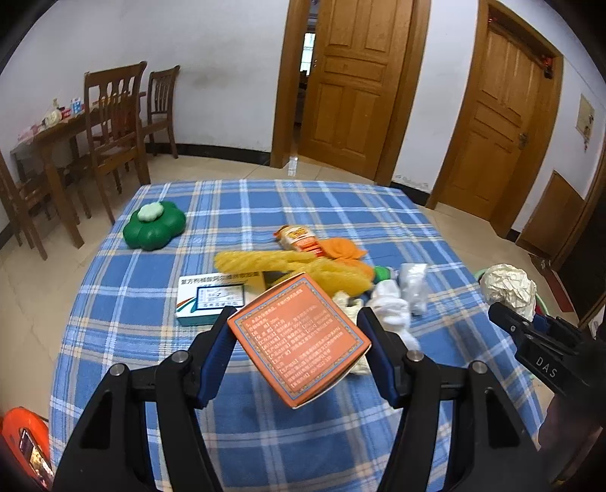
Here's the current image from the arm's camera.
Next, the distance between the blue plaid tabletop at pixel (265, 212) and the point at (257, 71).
approximately 1634 millimeters
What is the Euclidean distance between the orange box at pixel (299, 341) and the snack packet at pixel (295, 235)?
approximately 200 millimeters
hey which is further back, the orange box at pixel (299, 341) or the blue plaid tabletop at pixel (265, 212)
the blue plaid tabletop
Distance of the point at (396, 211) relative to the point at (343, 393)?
approximately 340 millimeters
